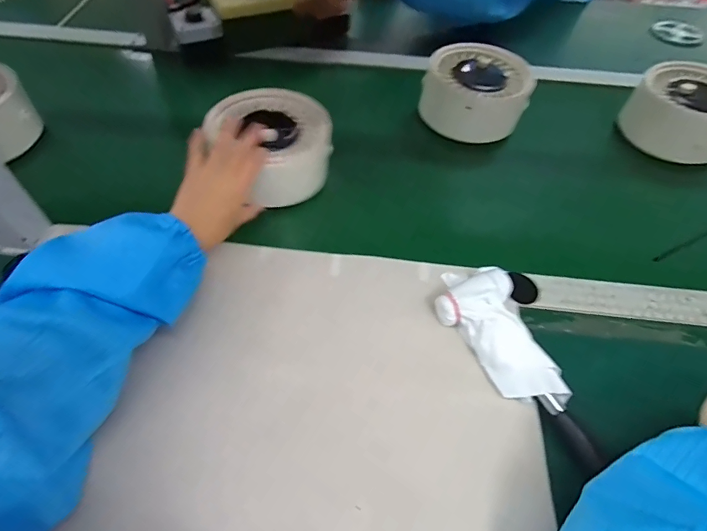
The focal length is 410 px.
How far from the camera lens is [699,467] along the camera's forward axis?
25.3cm

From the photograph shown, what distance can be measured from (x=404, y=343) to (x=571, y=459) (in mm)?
160

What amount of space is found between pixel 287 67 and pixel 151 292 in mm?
483

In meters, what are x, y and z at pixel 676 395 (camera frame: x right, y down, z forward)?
(0.293, 0.118, 0.390)

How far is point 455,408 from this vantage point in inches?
14.65

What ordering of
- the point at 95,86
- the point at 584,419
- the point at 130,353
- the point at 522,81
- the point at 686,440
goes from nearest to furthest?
the point at 686,440 → the point at 130,353 → the point at 584,419 → the point at 522,81 → the point at 95,86

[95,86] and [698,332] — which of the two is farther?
[95,86]

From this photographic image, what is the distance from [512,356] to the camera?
1.229 feet

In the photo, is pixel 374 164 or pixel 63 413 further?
pixel 374 164

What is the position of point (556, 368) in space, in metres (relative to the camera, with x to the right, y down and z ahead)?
(0.180, 0.092, 0.379)

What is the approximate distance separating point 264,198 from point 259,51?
0.368 metres

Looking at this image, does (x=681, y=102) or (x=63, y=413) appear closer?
(x=63, y=413)

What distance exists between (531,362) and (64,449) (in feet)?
1.210

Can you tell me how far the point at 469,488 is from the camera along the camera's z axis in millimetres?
333

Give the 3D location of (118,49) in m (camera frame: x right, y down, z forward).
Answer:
(-0.394, -0.362, 0.676)

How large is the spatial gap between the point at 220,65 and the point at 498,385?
61.6cm

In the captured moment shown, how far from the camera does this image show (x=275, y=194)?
47.0 centimetres

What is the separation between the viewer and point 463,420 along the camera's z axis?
0.366m

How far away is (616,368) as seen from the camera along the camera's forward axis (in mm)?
398

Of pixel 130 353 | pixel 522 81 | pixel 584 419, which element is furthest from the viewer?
pixel 522 81

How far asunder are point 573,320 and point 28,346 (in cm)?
46.8

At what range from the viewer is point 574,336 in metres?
0.417

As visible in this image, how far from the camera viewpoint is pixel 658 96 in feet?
1.883
